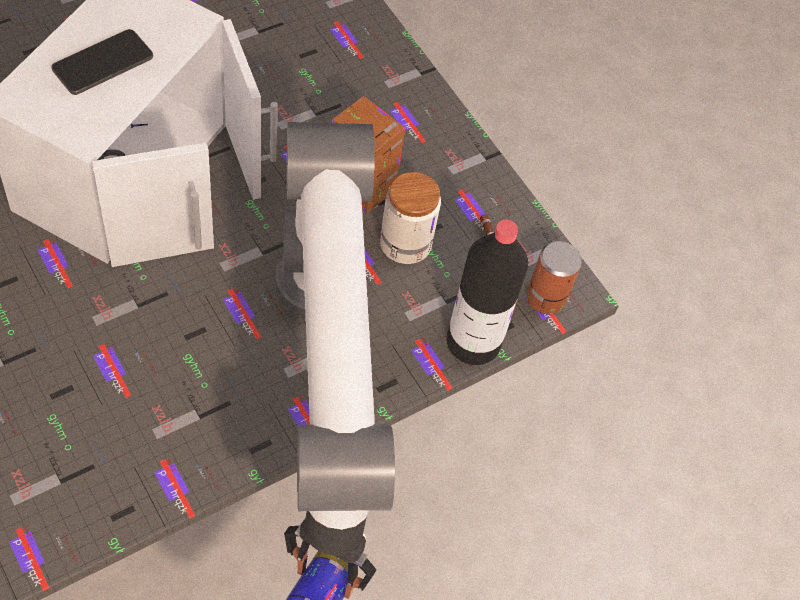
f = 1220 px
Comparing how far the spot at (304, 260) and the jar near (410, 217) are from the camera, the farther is the jar near (410, 217).
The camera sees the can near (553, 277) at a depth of 189 cm.
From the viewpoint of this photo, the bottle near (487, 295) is 175 cm away.
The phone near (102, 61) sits 183 cm from the camera.
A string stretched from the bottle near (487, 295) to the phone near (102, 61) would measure 67 cm.
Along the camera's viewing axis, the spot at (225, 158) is 209 cm out.
